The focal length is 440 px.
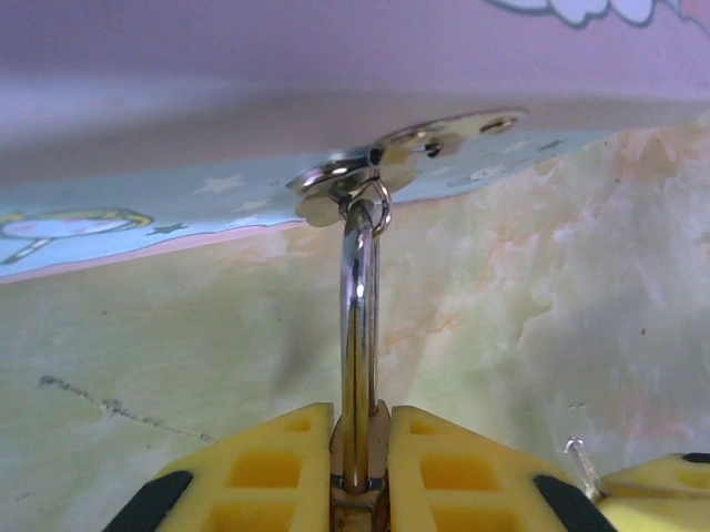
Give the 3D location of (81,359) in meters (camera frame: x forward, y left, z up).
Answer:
(0.082, 0.052, -0.018)

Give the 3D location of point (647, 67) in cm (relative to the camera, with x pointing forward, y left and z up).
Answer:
(6.1, -4.1, 2.8)

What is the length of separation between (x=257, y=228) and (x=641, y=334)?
0.604ft

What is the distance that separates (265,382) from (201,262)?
0.102 ft

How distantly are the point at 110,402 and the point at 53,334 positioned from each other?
17 millimetres

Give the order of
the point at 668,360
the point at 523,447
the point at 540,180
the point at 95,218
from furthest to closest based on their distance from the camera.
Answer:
the point at 668,360, the point at 540,180, the point at 523,447, the point at 95,218

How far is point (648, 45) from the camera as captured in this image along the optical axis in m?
0.06

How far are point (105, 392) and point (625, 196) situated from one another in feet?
0.75

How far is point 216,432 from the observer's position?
0.09m

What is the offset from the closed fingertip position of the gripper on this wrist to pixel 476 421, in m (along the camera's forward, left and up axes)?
(0.038, -0.036, -0.018)

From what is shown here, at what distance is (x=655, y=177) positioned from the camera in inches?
9.16

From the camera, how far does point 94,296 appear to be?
85mm

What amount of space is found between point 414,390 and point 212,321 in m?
0.06

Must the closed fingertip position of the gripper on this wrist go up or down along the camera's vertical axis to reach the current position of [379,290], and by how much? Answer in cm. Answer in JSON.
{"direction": "up", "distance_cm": 2.3}

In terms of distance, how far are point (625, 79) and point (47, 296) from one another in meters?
0.10

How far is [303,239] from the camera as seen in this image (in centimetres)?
11.1

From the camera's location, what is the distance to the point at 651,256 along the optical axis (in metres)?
0.22

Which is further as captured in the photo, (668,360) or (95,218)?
(668,360)

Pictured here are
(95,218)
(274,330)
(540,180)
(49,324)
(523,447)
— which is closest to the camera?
(95,218)

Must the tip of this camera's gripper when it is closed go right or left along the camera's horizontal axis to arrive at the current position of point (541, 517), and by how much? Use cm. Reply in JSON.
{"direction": "right", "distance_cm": 2.2}

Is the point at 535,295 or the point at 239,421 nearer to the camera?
the point at 239,421

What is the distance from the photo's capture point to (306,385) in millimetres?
105

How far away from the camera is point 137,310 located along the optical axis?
8.8cm

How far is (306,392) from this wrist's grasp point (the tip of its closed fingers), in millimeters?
16

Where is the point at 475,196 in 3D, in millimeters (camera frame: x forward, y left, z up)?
(150, -42, 24)

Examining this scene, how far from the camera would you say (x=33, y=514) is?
0.244 feet

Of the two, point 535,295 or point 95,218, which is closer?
point 95,218
